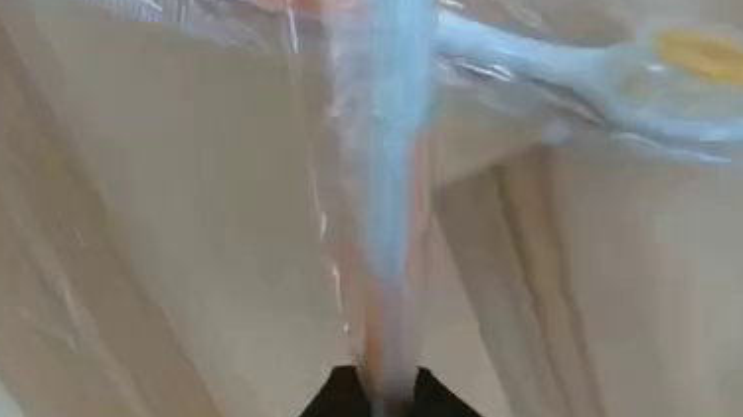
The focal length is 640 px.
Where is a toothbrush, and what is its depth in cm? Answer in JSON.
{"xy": [682, 85], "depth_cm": 10.6}
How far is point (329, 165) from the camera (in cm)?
10.8
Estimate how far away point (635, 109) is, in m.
0.107
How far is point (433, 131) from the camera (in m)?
0.107
